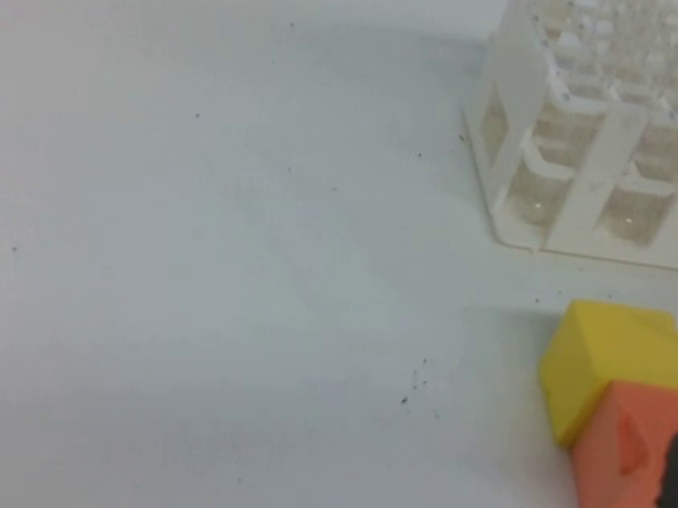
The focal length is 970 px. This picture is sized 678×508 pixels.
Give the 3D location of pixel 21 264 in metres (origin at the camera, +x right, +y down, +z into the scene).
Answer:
(-0.109, 0.004, 0.343)

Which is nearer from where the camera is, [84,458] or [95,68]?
[84,458]

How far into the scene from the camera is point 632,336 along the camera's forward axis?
0.319m

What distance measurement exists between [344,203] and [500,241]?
69 millimetres

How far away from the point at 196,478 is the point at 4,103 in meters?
0.210

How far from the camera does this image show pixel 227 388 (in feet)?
1.032

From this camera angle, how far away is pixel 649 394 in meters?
0.295

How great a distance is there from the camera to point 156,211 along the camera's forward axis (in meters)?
0.380

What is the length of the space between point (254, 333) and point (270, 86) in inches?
6.85

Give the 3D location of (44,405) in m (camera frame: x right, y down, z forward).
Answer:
(-0.088, 0.045, 0.297)

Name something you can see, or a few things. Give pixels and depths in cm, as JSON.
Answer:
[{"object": "rack", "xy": [534, 174], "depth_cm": 39.7}]

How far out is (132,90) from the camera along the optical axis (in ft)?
1.465

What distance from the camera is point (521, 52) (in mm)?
412

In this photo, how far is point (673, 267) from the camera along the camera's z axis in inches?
16.59

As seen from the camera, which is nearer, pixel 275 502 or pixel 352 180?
pixel 275 502

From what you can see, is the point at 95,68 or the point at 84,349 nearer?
the point at 84,349

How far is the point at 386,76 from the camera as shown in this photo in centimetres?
50.7

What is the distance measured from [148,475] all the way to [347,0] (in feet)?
1.180
